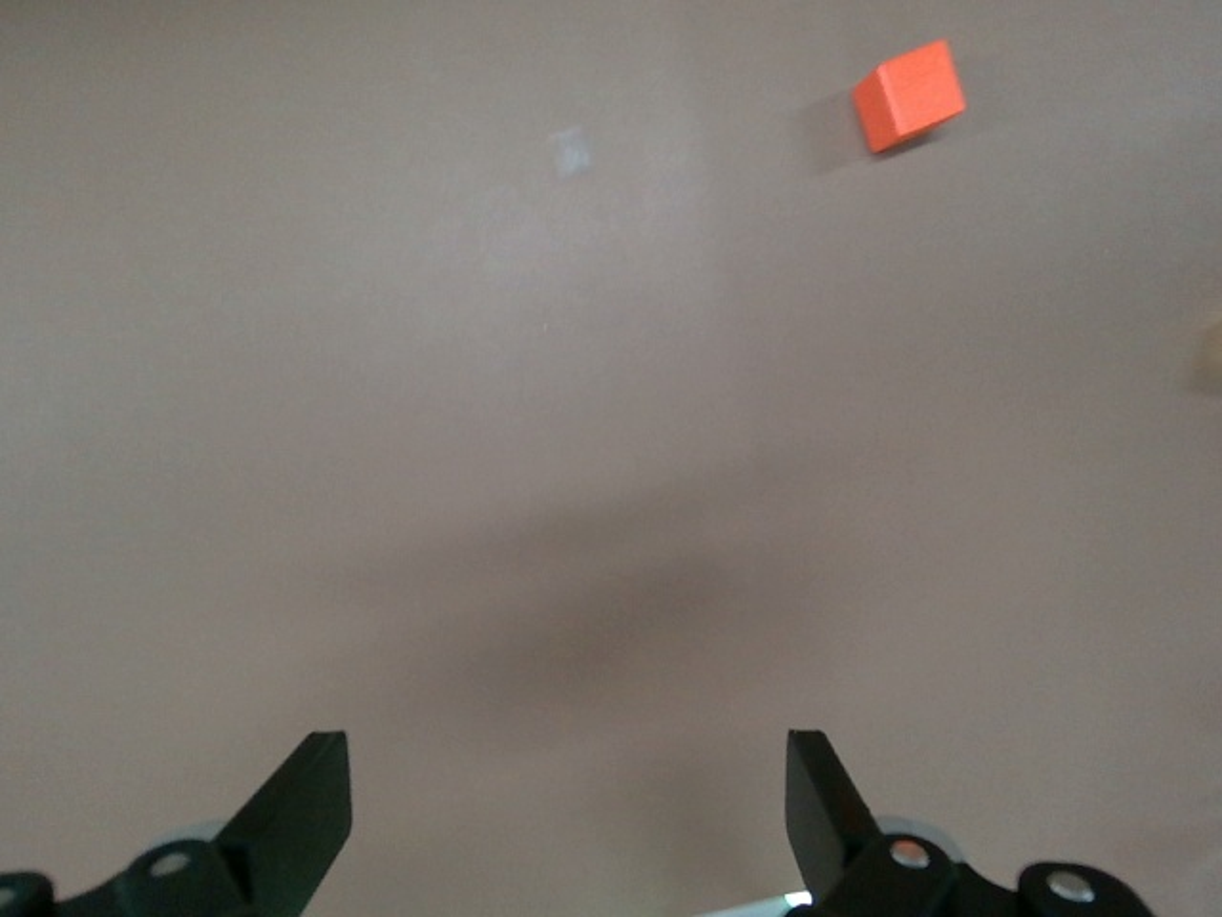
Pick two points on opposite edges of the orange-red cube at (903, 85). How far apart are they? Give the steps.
Physical size ≈ 5.1 cm
Opposite edges: (893, 60), (923, 130)
Size in the image = sqrt((923 - 893)^2 + (130 - 60)^2) = 76 px
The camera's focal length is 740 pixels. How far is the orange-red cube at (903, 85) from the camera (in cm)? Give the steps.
Depth = focal length * physical size / size in the image = 740 * 5.1 / 76 = 49.7 cm
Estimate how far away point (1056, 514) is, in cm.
60.9
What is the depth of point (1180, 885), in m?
0.678
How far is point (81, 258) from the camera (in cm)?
52.2
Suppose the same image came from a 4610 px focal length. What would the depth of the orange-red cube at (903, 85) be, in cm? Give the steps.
Depth = focal length * physical size / size in the image = 4610 * 5.1 / 76 = 309.4 cm
